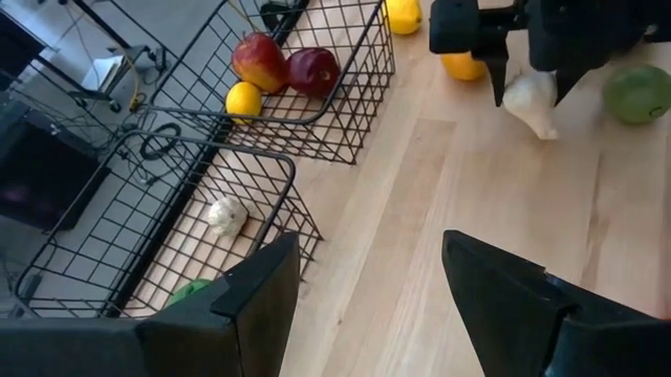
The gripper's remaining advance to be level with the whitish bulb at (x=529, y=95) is 0.226 m.
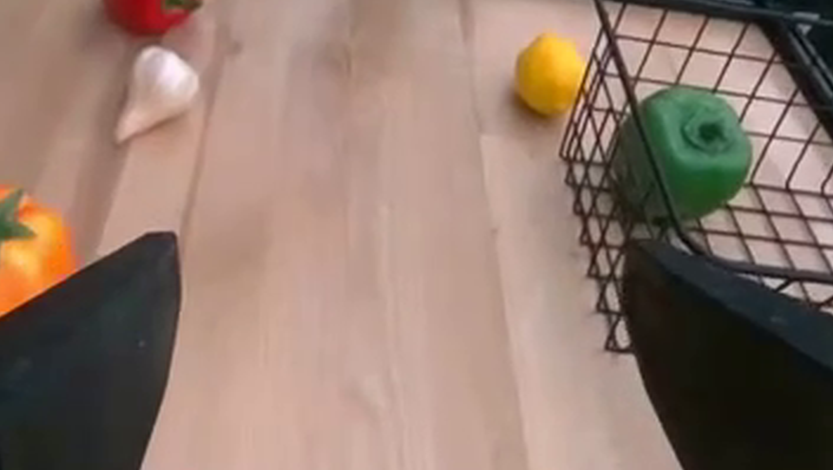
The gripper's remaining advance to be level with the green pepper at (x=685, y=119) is 0.356 m.
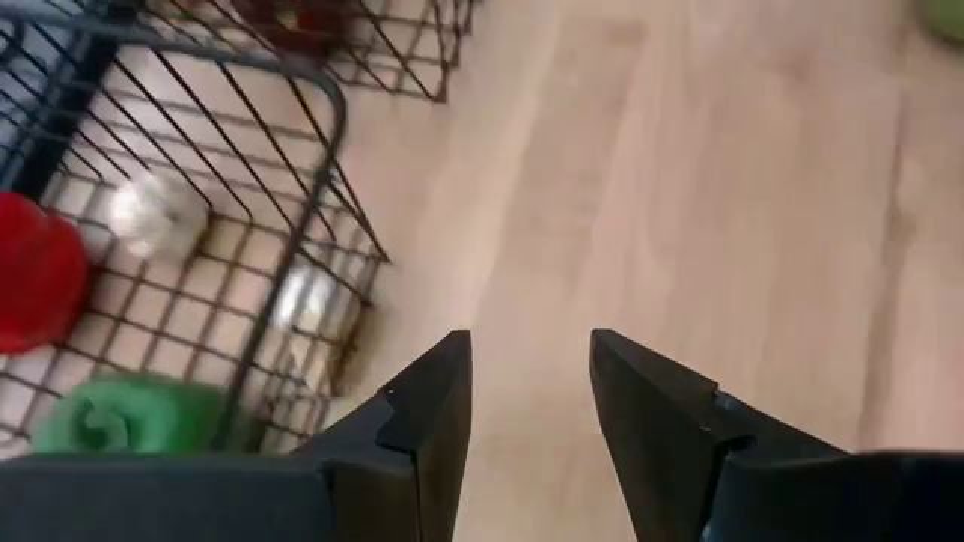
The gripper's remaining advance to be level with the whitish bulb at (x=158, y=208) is 0.158 m.
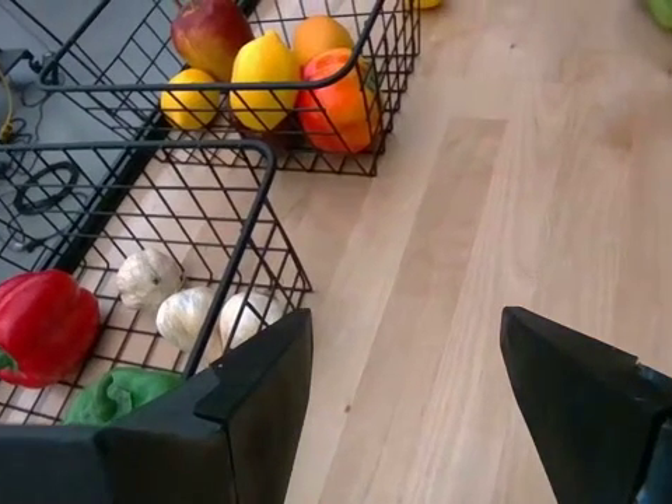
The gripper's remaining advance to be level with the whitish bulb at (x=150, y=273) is 0.226 m.
